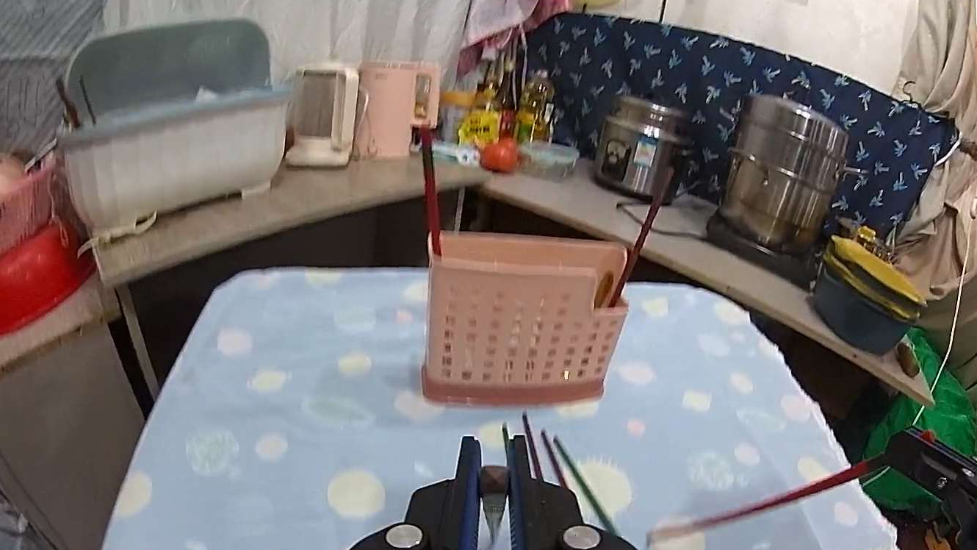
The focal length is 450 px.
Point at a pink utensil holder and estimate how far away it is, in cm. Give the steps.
Location: (523, 327)
Opposite edges: (427, 316), (622, 327)
Size in pixels = √((622 − 427)² + (327 − 316)²) = 195 px
True size ≈ 18.3 cm
Distance from the camera = focal length × true size ÷ size in pixels = 450 × 18.3 ÷ 195 = 42.2 cm
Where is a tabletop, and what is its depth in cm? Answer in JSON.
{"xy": [288, 413], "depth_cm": 38.4}
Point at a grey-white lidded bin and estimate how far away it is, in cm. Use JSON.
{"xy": [178, 147], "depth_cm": 50.7}
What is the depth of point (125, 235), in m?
0.506
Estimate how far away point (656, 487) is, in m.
0.372
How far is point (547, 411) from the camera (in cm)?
43.9
